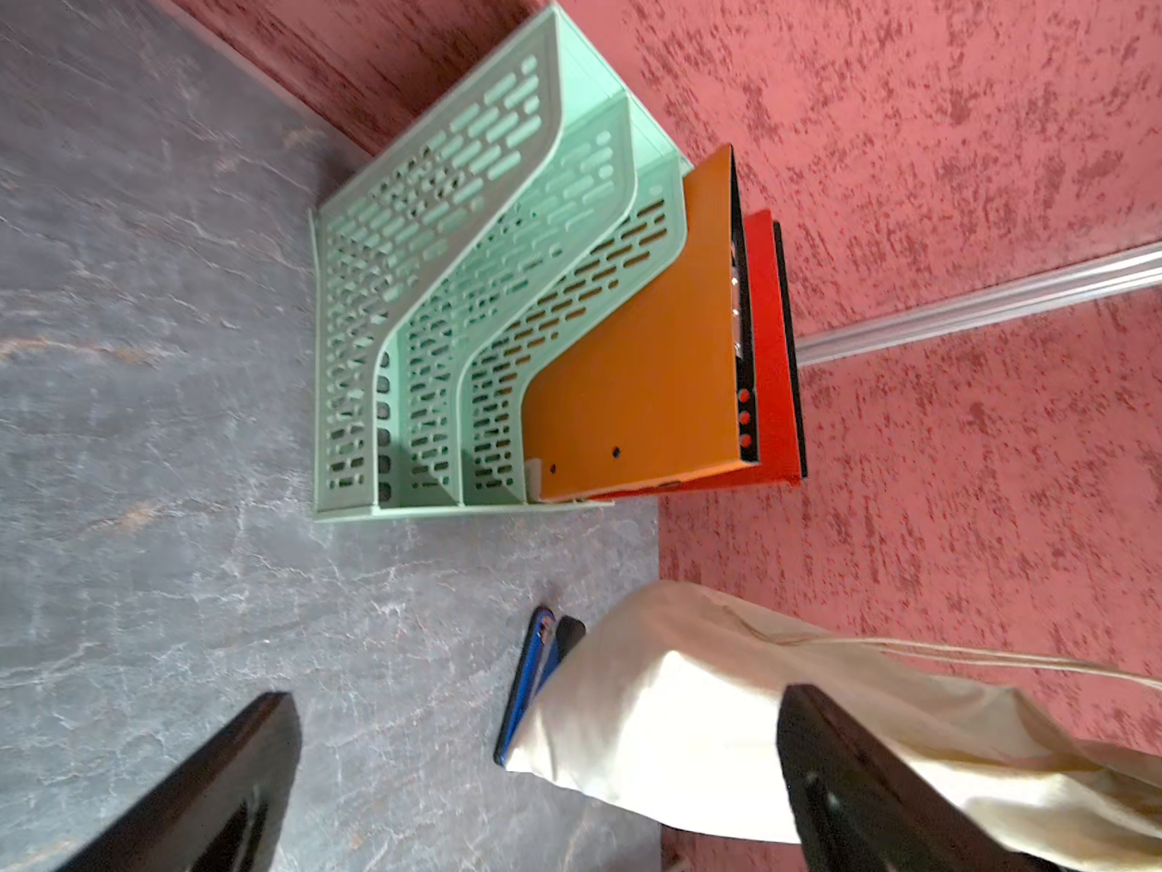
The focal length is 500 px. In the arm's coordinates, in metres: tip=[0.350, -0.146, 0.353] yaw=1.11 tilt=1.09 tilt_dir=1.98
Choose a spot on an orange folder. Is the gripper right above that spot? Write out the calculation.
Orange folder: at (630, 406)
Where the gripper would land: (99, 623)
Offset right in the picture ~ 0.264 m
Offset up in the picture ~ 0.148 m
Picture right, in the arm's axes = (cos(yaw), sin(yaw)) = (cos(1.11), sin(1.11)) = (0.445, 0.896)
Picture up, in the arm's axes = (-sin(yaw), cos(yaw)) = (-0.896, 0.445)
Move = offset right * picture right + offset up * picture up = 0.264 * (0.445, 0.896) + 0.148 * (-0.896, 0.445) = (-0.015, 0.302) m
Goal = tip + move = (0.350, -0.146) + (-0.015, 0.302) = (0.335, 0.156) m
Distance to move = sqrt((-0.015)**2 + 0.302**2) = 0.302 m
Lined up (within 0.02 m)? 0.302 >= 0.02, so no
